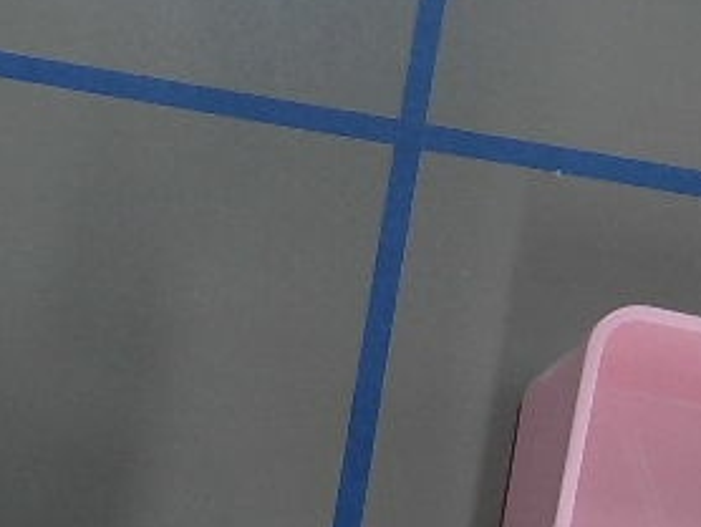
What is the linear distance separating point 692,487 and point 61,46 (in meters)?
0.281

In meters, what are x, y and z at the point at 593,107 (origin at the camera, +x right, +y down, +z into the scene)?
(0.090, -0.059, 0.456)

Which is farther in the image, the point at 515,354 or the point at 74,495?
the point at 515,354

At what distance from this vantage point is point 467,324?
43.5 centimetres

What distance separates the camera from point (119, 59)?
17.26 inches

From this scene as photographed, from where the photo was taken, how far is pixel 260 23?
1.467ft

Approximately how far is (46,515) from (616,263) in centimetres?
22.7

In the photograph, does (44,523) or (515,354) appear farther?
(515,354)

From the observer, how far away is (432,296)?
0.435 metres

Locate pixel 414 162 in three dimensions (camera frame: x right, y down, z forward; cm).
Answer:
(2.4, -3.8, 44.4)

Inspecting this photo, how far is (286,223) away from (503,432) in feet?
0.358

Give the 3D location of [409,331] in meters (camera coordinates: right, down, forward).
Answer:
(0.021, 0.025, 0.432)

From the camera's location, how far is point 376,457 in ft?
1.385

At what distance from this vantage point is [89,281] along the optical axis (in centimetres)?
42.2

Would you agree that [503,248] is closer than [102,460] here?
No

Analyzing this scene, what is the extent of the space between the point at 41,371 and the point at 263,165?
0.113 meters

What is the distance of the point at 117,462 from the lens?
0.411 m

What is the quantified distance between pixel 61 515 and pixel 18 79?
6.46 inches

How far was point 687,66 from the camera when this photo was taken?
0.463m

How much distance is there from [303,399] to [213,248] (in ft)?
0.213

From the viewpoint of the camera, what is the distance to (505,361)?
1.425 feet
